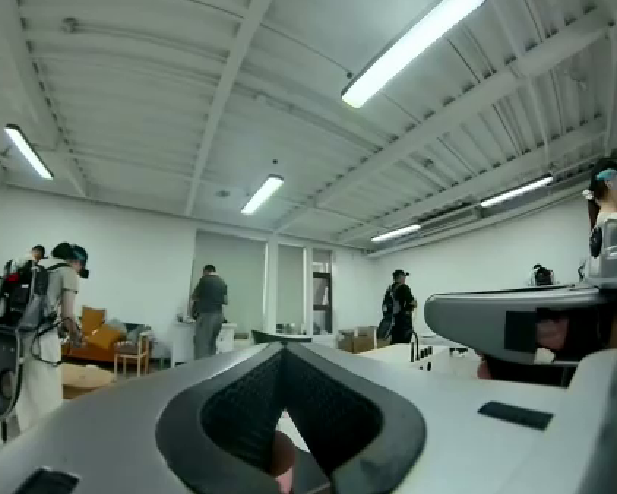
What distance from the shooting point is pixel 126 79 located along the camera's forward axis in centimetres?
121.1

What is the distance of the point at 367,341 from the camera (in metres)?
4.37

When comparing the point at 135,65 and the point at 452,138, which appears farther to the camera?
the point at 452,138

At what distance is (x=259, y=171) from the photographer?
282.6 cm

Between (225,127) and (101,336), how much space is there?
11.090 feet

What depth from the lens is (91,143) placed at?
5.948 feet

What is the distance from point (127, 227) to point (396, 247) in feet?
19.41

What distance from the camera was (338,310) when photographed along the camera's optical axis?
5389mm

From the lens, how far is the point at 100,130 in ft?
5.45

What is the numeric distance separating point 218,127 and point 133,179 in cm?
189.0

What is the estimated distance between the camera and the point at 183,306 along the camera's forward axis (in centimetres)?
357.6

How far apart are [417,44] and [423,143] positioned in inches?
47.26

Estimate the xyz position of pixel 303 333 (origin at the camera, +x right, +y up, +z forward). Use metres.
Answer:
(-0.096, -2.028, 4.985)

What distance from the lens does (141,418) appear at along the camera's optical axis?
7.1cm

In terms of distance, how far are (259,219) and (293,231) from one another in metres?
0.90

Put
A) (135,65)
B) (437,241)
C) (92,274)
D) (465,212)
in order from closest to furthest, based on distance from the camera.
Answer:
1. (135,65)
2. (92,274)
3. (465,212)
4. (437,241)

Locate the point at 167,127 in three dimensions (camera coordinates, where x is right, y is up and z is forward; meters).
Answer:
(-1.480, 1.265, 1.864)

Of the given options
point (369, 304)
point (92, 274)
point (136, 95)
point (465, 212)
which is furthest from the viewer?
point (369, 304)

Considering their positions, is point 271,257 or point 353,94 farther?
point 271,257

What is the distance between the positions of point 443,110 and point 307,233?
149.22 inches

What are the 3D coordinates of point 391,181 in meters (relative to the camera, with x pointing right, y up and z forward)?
(1.248, 0.958, 3.152)

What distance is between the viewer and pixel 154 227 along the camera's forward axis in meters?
3.45

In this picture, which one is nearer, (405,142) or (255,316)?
(405,142)
